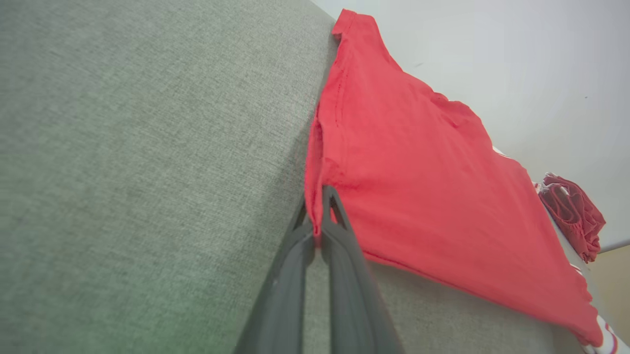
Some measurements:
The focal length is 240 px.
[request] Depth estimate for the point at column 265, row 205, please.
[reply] Depth: 12.3cm.
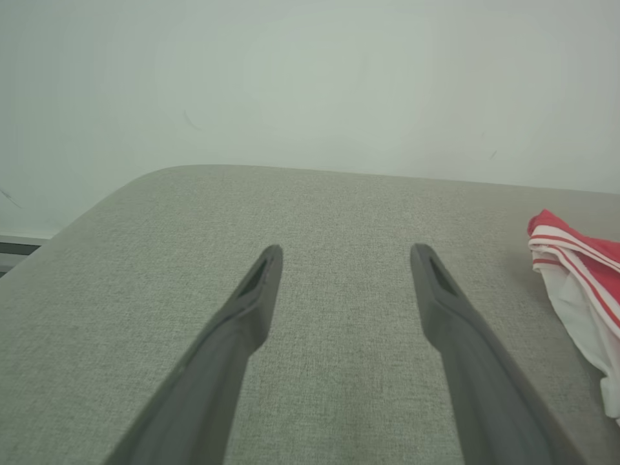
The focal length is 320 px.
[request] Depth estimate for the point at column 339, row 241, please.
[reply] Depth: 29.5cm.
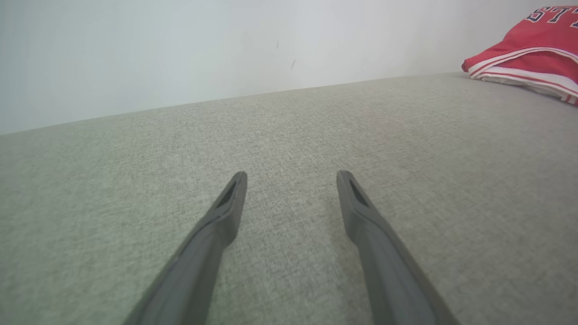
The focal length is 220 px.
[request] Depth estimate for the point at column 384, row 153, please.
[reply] Depth: 14.6cm.
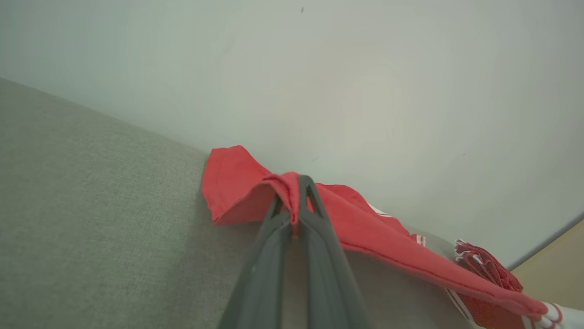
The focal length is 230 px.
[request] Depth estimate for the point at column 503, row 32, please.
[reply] Depth: 46.3cm.
